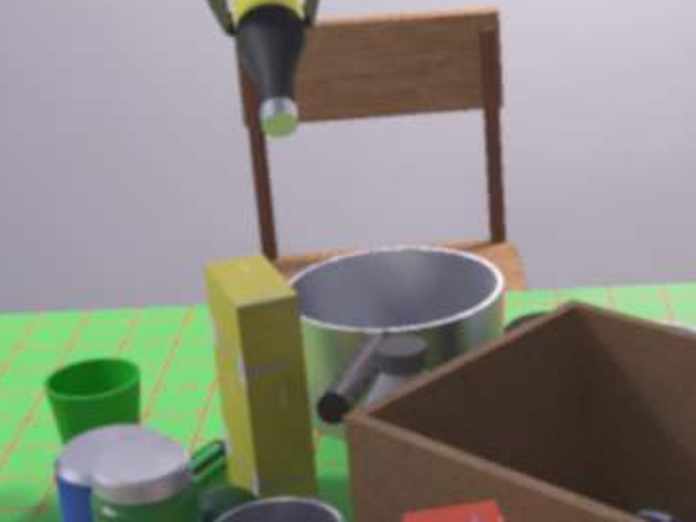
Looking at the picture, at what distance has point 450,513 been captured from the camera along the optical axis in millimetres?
725

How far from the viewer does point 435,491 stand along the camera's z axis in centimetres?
83.8

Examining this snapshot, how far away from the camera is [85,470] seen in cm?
97.1

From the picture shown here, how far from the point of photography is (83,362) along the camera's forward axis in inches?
47.13

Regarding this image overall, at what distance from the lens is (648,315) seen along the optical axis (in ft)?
4.555

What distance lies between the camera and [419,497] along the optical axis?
849 mm
